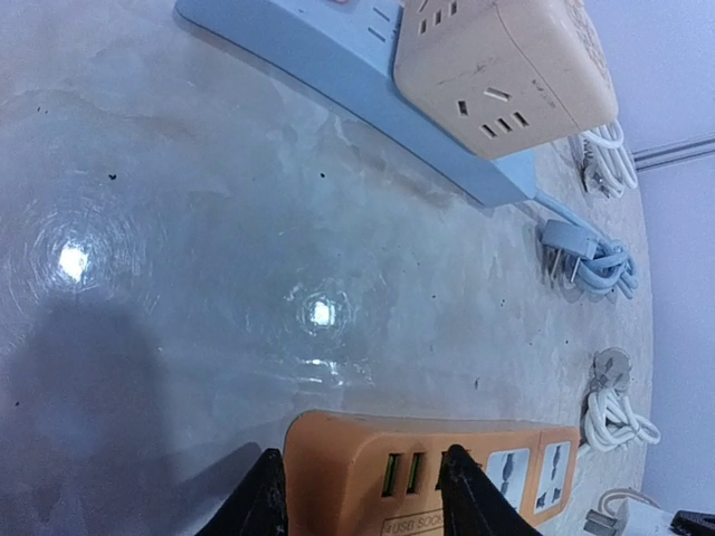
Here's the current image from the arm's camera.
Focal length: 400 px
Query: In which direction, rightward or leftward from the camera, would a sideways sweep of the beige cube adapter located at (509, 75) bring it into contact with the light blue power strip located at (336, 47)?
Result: Leftward
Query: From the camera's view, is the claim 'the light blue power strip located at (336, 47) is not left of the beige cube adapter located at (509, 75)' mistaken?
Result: Yes
